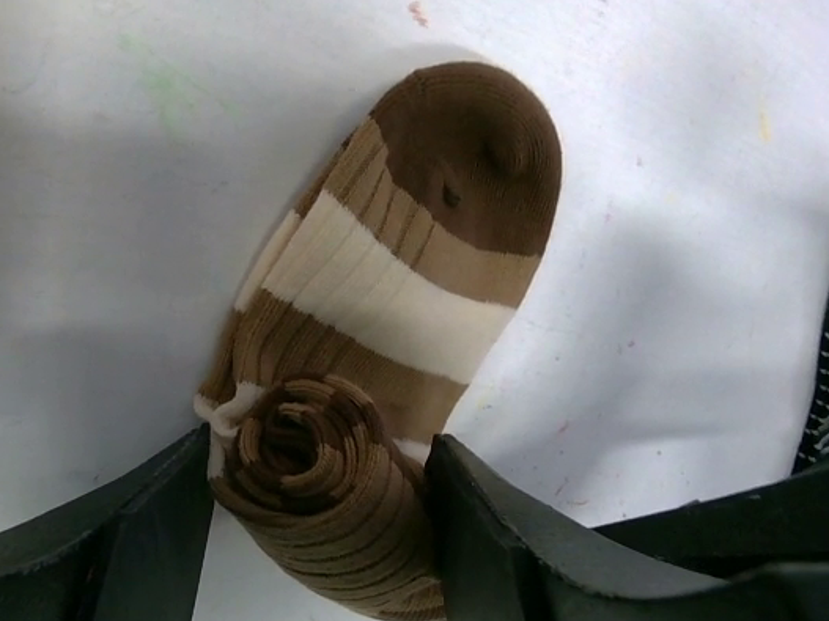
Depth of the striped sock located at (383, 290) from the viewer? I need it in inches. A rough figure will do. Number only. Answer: 6
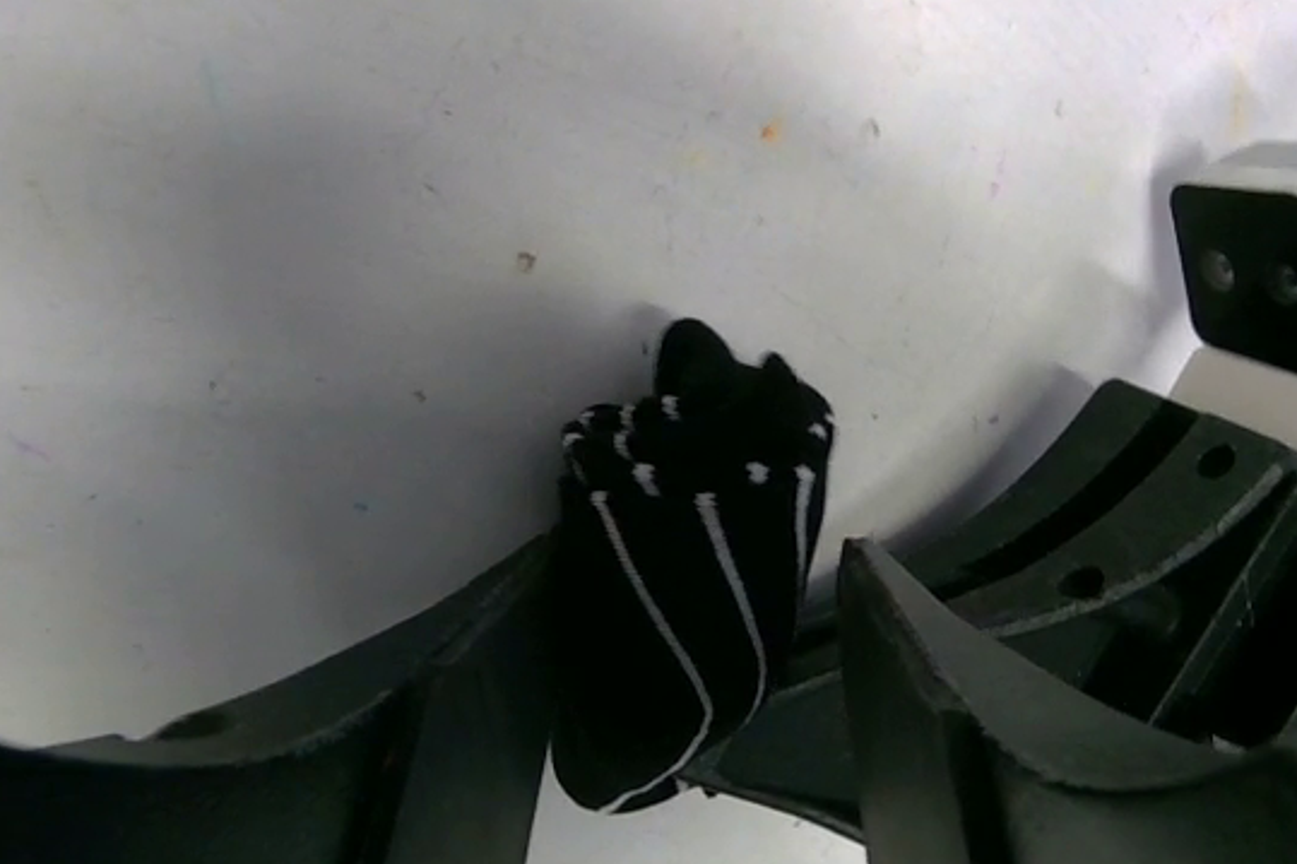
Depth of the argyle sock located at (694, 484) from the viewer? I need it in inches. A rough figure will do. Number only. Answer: 5
